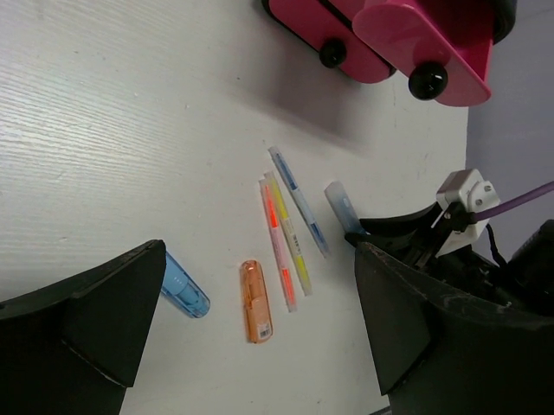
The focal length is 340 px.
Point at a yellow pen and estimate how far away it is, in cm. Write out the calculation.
Pixel: (286, 220)
Opposite edges: (269, 172), (310, 294)
Apparent span = sqrt((310 - 269)^2 + (294 - 172)^2) = 129 px
Physical span ≈ 15.2 cm
Depth = focal length * physical span / apparent span = 340 * 15.2 / 129 = 40.1 cm
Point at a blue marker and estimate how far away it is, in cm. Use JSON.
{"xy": [280, 162], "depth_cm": 37.0}
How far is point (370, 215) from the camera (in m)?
0.482
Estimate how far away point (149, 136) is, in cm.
28.4
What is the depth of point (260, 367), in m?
0.361
